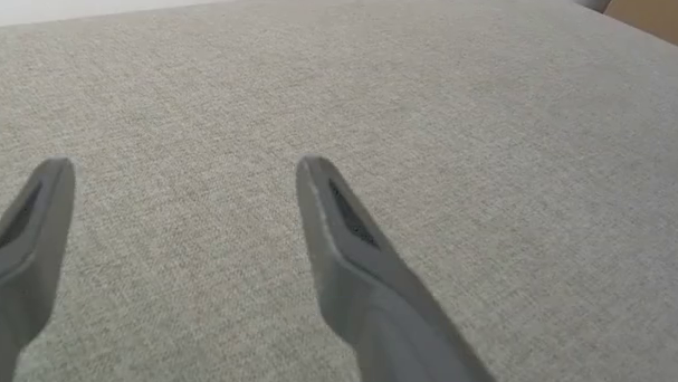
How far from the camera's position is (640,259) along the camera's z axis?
23.3 cm

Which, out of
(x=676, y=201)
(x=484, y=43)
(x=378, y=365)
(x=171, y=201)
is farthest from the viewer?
(x=484, y=43)

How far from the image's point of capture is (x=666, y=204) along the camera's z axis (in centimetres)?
27.6

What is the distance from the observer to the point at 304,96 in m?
0.26

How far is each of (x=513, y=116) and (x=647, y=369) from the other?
0.478 feet

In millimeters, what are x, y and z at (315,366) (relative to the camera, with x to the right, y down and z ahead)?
(-7, 44, 146)

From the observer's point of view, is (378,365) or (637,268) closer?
(378,365)

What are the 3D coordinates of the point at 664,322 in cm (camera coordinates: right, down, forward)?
(10.4, 4.2, 21.0)

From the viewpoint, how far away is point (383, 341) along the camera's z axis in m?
0.07

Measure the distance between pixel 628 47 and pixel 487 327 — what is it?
0.37 meters

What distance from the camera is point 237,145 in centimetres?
21.0

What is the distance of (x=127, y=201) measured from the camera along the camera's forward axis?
16.8 centimetres

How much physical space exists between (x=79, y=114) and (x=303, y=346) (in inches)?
4.93

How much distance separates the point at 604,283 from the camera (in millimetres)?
214

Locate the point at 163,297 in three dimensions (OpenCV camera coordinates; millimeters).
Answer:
(-47, 29, 145)

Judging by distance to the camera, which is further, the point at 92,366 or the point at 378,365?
the point at 92,366

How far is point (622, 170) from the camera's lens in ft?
0.94

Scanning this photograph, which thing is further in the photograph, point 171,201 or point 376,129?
point 376,129

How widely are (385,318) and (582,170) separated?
22.5 cm

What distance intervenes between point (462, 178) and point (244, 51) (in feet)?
0.42

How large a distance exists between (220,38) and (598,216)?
195 mm

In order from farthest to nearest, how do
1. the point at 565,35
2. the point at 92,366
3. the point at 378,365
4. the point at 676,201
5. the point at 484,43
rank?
the point at 565,35, the point at 484,43, the point at 676,201, the point at 92,366, the point at 378,365

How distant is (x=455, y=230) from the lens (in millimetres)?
208
